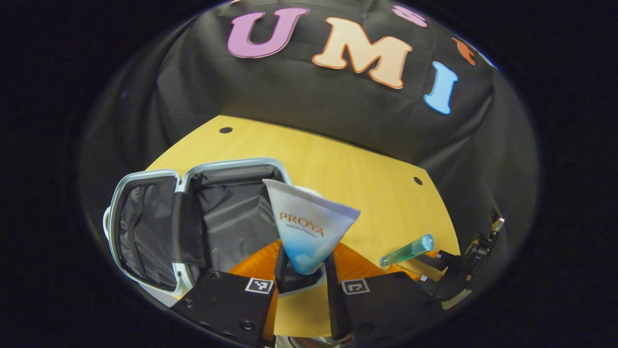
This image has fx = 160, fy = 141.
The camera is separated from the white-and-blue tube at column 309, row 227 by 9.1 cm.
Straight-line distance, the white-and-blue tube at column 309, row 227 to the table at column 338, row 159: 45.4 cm.
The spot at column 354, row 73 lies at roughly 39.5 cm from the camera.
